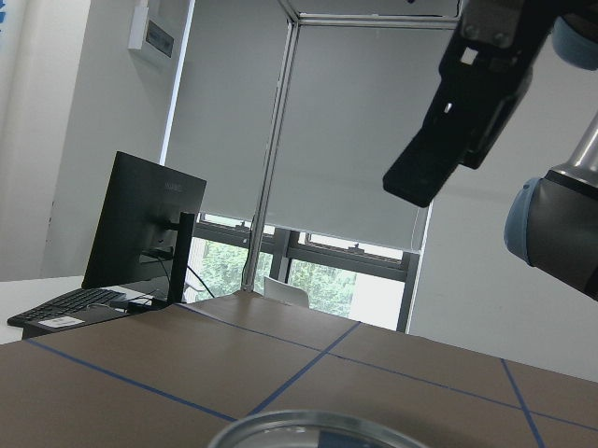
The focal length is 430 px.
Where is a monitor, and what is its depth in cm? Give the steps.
Position in the image: (144, 233)
Opposite edges: (134, 282), (164, 167)
Size in pixels = sqrt((164 - 134)^2 + (282 - 167)^2) = 119 px
Actual size ≈ 31.4 cm
Depth = focal length * actual size / size in pixels = 430 * 31.4 / 119 = 113.5 cm
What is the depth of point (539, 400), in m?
0.878
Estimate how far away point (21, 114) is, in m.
2.053
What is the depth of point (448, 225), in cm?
231.6
